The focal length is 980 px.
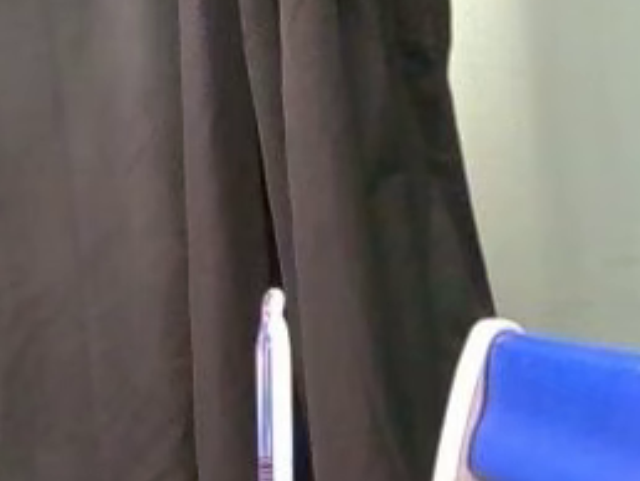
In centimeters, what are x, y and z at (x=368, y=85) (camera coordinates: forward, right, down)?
(97.5, 4.4, -14.7)

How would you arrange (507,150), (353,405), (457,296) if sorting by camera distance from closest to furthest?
(353,405)
(457,296)
(507,150)

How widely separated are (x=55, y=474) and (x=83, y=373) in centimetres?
13.7

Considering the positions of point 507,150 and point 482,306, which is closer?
point 482,306

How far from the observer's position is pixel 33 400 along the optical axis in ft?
3.88

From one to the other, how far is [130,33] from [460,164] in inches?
16.28

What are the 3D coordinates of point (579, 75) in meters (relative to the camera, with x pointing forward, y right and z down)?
(1.120, 0.278, -0.175)

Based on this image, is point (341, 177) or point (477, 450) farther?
point (341, 177)

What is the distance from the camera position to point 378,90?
983 millimetres

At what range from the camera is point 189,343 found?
1109mm

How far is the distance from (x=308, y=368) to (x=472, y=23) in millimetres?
628

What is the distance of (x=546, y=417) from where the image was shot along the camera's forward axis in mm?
424

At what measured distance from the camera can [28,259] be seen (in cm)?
118.2

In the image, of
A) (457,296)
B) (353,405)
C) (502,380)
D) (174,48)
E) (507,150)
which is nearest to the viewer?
(502,380)

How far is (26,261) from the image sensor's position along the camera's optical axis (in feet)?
3.88

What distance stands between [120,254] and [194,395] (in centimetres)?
20.2

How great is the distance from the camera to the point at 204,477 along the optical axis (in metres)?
1.04

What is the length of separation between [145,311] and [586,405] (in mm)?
801

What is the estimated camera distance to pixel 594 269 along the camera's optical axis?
112.7 centimetres

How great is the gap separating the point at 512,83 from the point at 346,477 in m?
0.59

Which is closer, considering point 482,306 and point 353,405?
point 353,405

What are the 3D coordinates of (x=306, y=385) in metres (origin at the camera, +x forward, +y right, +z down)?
(0.920, -0.014, 0.138)

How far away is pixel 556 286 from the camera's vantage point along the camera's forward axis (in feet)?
3.97
